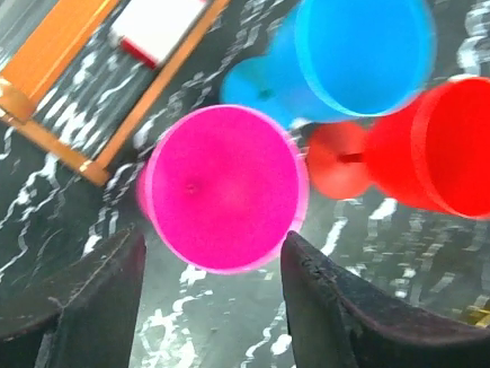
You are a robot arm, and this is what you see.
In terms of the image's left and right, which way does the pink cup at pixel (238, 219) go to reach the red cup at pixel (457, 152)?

Right

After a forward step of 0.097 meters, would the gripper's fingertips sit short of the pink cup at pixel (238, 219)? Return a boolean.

False

